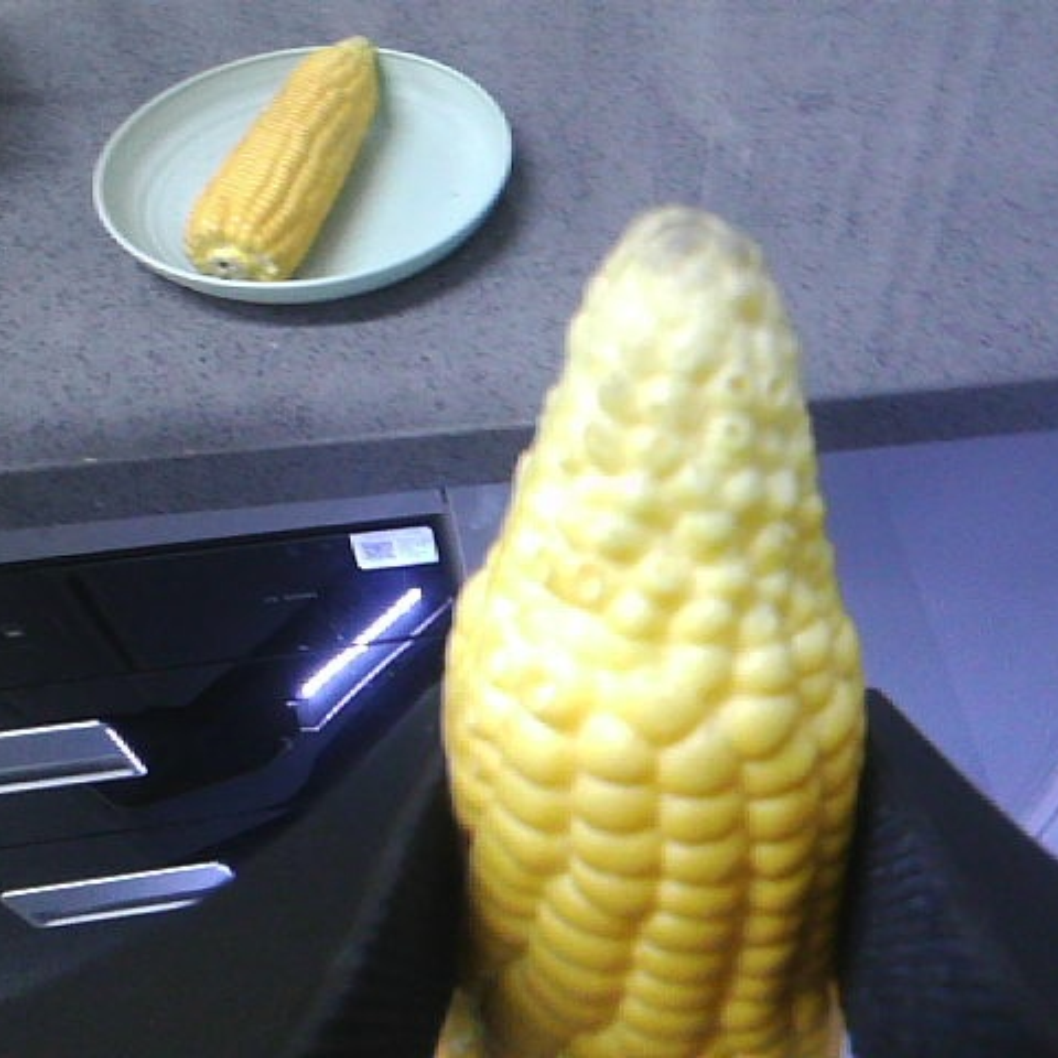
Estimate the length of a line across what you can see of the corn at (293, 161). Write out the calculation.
True size ≈ 4.8 cm
Edges: (247, 133), (339, 189)
Apparent size = √((339 − 247)² + (189 − 133)²) = 108 px
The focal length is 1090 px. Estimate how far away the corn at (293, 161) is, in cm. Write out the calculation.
Distance = focal length × true size ÷ apparent size = 1090 × 4.8 ÷ 108 = 48.4 cm
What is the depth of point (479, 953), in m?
0.10
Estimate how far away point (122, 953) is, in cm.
6.9
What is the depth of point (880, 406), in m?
0.48
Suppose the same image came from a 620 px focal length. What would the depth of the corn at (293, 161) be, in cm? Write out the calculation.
Distance = focal length × true size ÷ apparent size = 620 × 4.8 ÷ 108 = 27.6 cm
